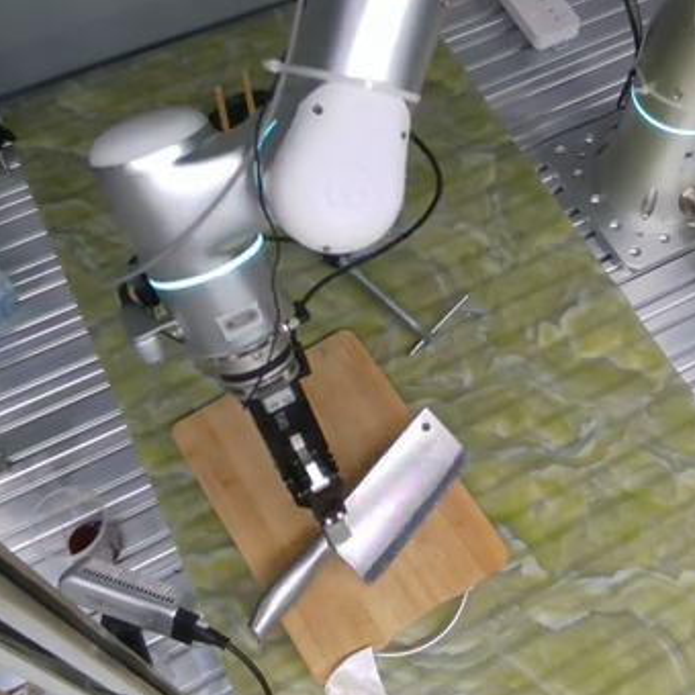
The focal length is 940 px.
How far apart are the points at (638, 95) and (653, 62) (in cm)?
5.7
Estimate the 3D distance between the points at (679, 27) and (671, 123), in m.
0.128
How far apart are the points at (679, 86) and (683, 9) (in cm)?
9.5
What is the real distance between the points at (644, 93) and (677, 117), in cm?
4.7
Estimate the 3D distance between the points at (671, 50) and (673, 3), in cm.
4.9
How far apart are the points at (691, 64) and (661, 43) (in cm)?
4.1
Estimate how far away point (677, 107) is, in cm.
104.9
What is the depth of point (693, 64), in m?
0.992
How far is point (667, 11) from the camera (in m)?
0.983
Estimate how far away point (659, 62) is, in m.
1.021
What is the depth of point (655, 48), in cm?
101.8
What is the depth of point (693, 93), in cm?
102.5
